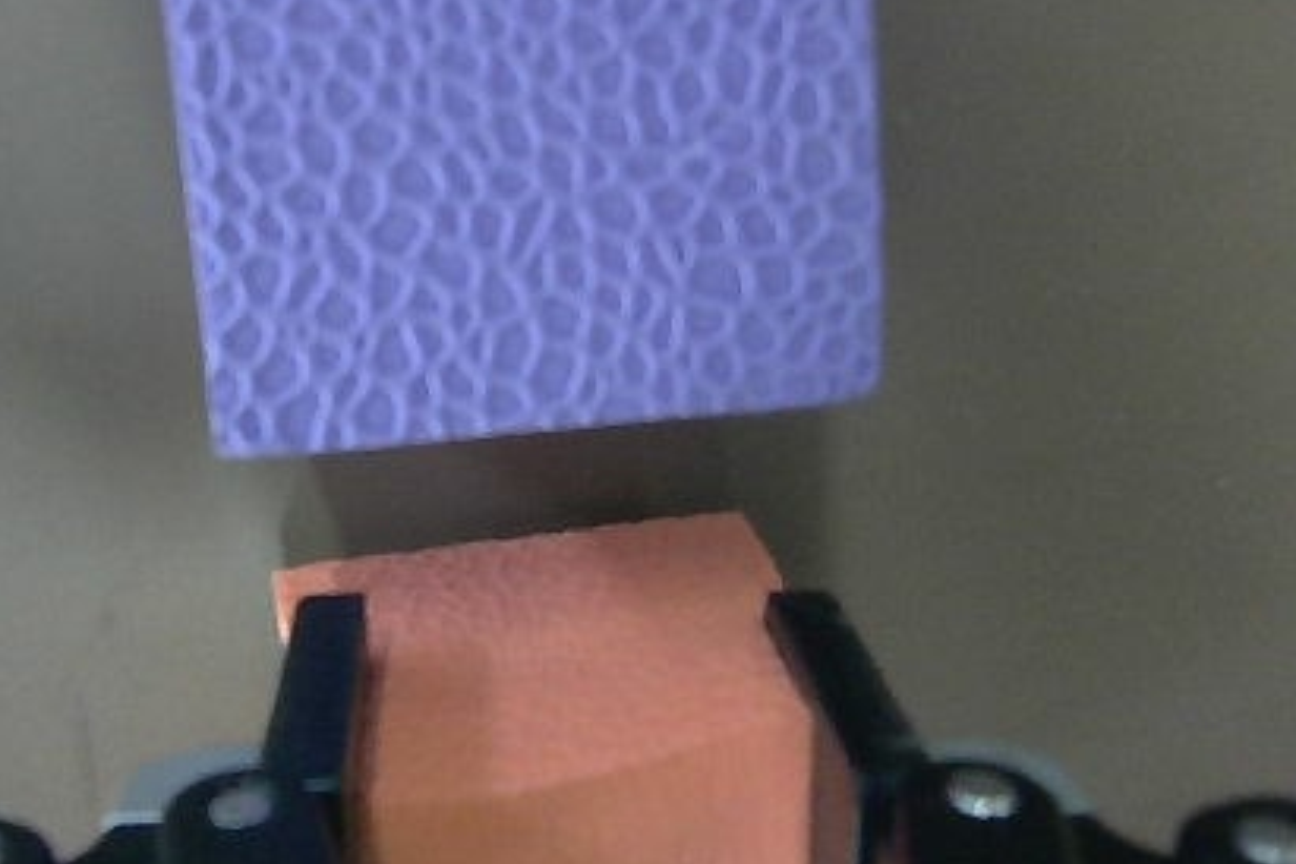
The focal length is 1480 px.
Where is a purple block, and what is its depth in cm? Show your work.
Pixel: (521, 70)
Edges: (173, 109), (873, 44)
Span in pixels = sqrt((873 - 173)^2 + (109 - 44)^2) = 703 px
Physical span: about 5.9 cm
Depth = focal length * physical span / span in pixels = 1480 * 5.9 / 703 = 12.4 cm
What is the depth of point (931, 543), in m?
0.20
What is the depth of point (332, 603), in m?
0.15
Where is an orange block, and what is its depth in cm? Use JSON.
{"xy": [553, 796], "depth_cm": 13.2}
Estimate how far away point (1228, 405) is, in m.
0.20
